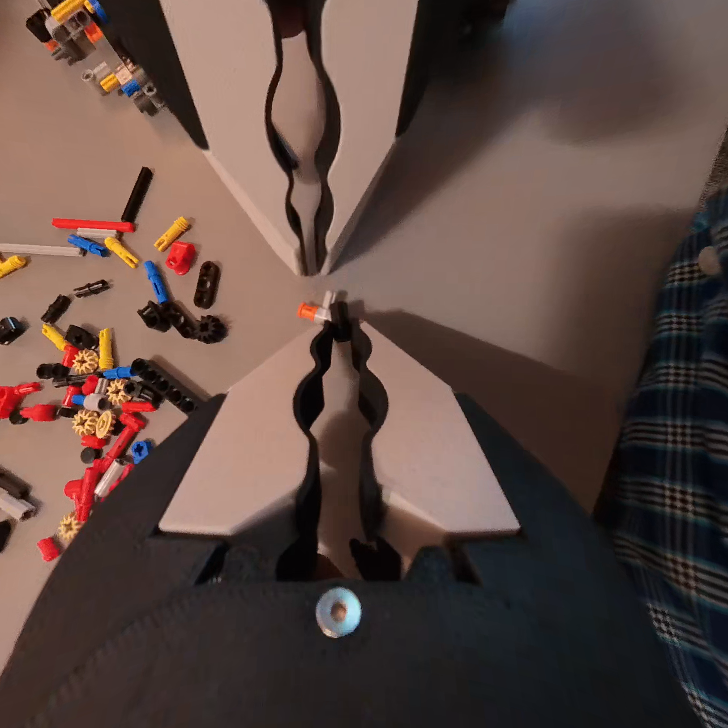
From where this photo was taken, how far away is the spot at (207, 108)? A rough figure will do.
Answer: 0.10 m
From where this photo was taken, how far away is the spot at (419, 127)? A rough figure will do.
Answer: 0.17 m
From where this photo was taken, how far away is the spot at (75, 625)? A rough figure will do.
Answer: 0.05 m
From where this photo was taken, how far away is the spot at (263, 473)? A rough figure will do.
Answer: 0.07 m
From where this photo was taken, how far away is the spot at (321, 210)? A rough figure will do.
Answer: 0.14 m
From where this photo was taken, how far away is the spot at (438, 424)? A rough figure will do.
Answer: 0.09 m
